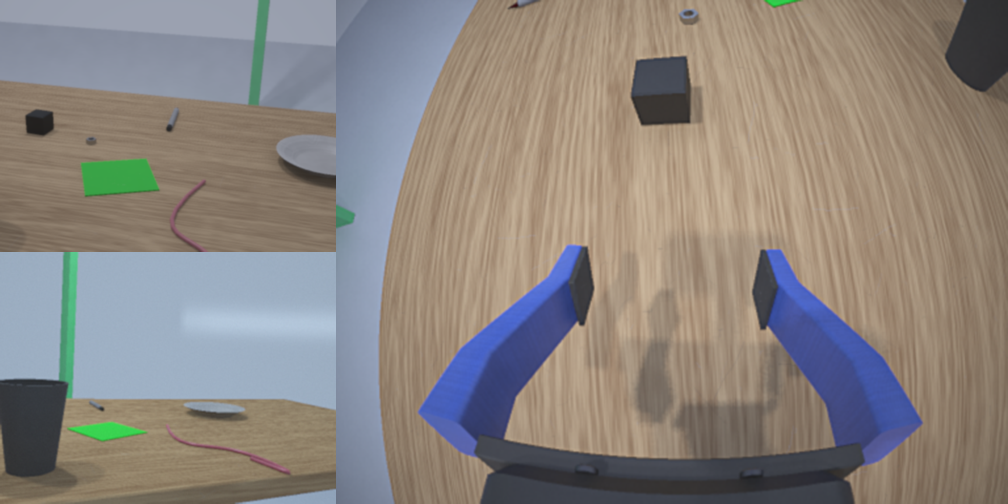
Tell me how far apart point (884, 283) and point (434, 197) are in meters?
0.37

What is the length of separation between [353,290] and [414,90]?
1067mm

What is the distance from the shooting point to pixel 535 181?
0.793 ft

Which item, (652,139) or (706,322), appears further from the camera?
(652,139)

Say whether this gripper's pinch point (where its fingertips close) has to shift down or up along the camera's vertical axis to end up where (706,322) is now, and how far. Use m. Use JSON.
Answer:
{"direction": "down", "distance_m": 0.034}

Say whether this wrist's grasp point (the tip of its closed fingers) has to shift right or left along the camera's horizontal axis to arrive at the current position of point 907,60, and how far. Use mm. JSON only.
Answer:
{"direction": "right", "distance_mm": 221}

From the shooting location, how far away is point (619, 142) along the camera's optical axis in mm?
240

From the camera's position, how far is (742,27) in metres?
0.26

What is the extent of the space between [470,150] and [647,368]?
0.804 ft

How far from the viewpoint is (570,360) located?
203 mm

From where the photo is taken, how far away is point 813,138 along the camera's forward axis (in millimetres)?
220

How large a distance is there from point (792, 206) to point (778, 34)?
0.17 meters

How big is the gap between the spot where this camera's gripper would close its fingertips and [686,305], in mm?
73

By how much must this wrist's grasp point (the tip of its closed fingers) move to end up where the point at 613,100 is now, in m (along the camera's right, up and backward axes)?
(-0.048, 0.129, -0.118)

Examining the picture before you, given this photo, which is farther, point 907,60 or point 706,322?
point 907,60

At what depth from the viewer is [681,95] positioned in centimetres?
20.4

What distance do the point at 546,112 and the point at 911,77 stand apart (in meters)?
0.33

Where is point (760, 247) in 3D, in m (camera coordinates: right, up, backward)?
(0.055, 0.003, -0.205)

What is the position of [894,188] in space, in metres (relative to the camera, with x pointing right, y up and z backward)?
(0.158, 0.045, -0.202)

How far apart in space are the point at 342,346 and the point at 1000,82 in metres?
2.07

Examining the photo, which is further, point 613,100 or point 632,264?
point 613,100

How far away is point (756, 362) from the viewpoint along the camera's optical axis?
188 millimetres

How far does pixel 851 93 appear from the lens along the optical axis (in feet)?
0.74

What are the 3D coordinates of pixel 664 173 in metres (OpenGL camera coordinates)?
(-0.005, 0.053, -0.228)

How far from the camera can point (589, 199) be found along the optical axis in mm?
230
